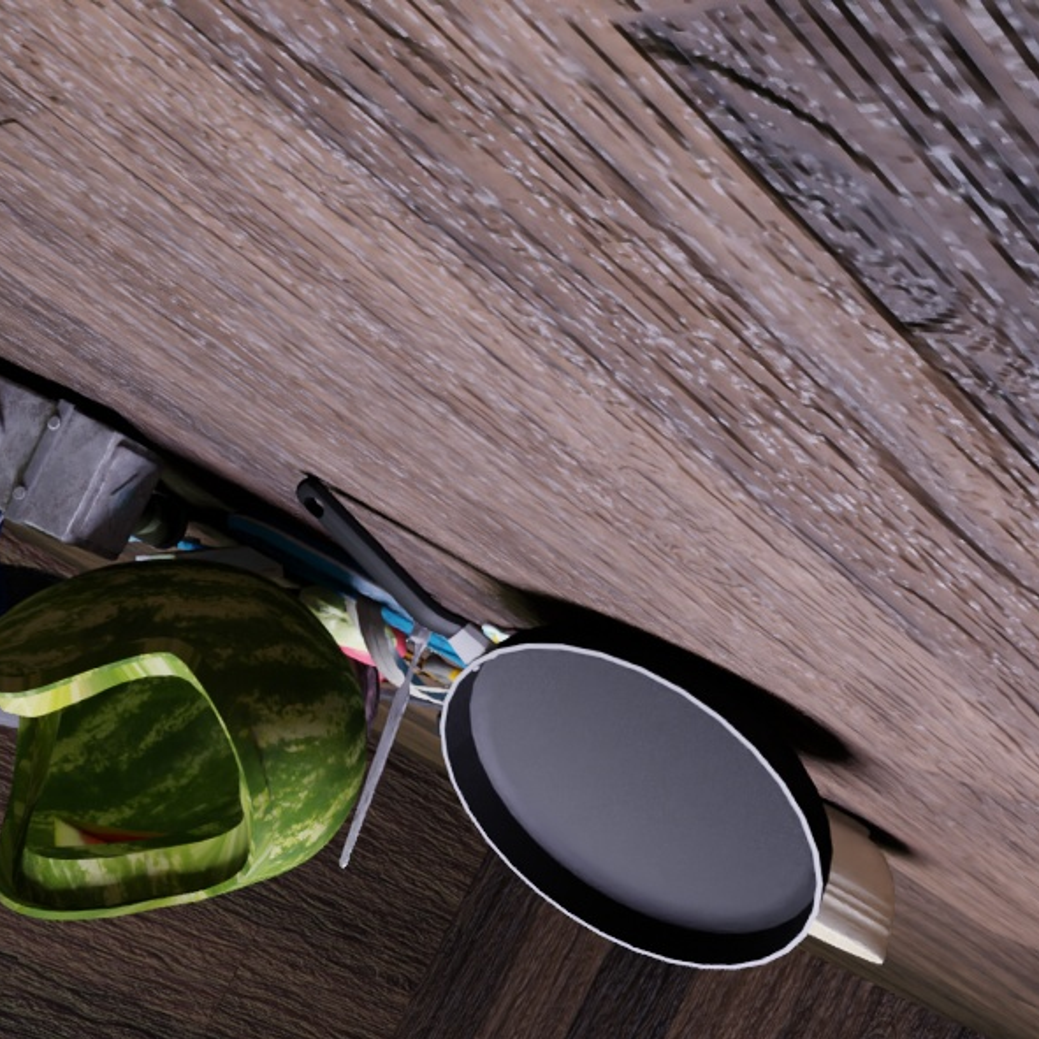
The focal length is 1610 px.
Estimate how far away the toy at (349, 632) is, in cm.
120.7
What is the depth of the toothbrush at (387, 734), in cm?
101.4
